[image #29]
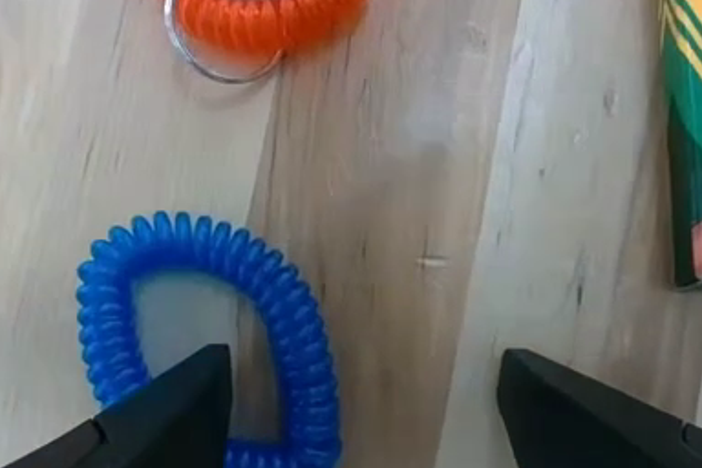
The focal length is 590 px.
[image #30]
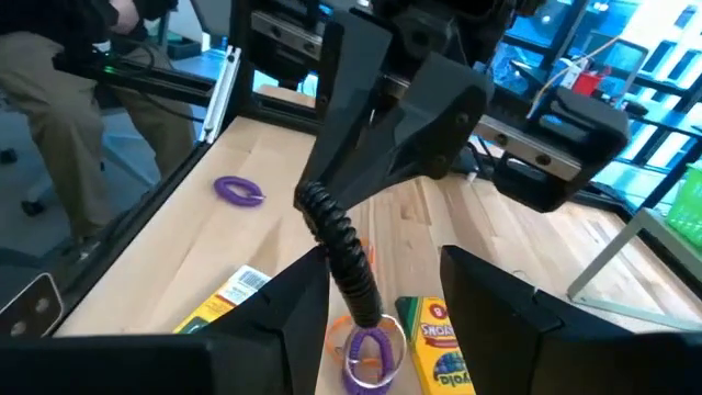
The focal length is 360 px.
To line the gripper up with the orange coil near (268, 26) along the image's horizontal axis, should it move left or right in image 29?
left
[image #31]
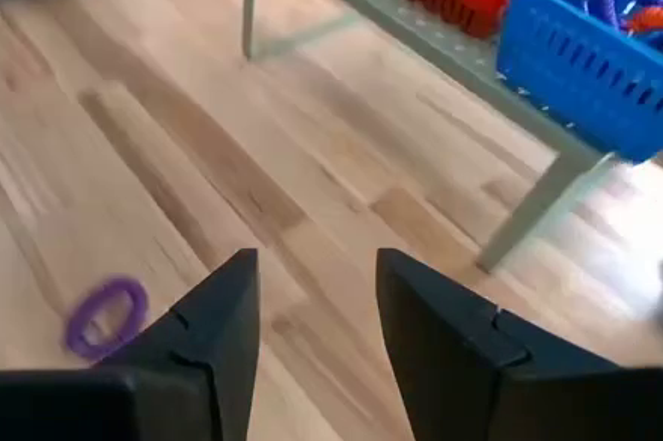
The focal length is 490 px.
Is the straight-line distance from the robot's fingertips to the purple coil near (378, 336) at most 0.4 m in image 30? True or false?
True
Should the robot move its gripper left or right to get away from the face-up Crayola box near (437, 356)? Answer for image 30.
left
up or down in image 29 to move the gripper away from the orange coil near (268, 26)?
down
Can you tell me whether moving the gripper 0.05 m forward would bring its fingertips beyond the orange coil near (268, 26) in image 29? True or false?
True
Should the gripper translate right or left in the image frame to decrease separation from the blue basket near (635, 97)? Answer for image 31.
right
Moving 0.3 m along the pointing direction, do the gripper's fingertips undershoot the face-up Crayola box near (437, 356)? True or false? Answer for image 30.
False
